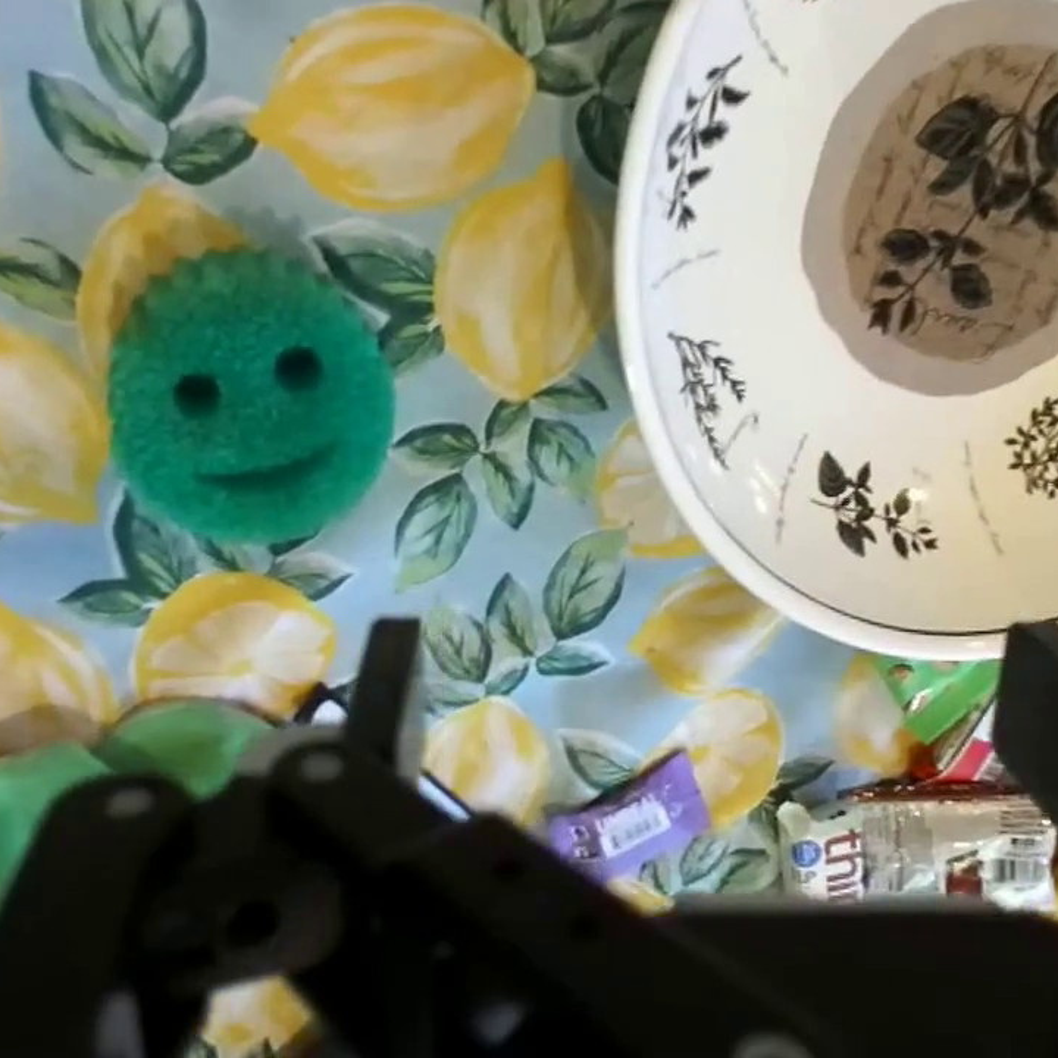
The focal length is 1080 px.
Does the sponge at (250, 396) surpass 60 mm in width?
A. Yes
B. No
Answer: A.
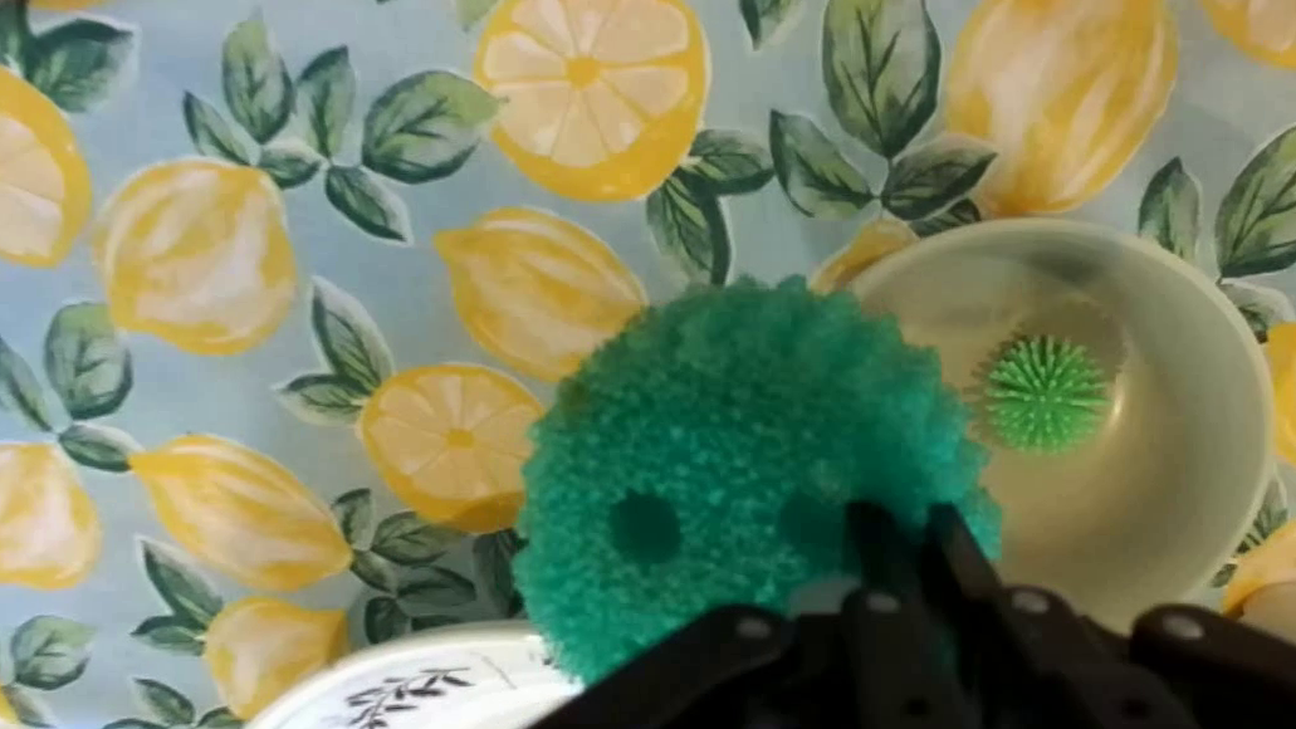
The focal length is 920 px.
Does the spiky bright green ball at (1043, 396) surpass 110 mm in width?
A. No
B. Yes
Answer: A.
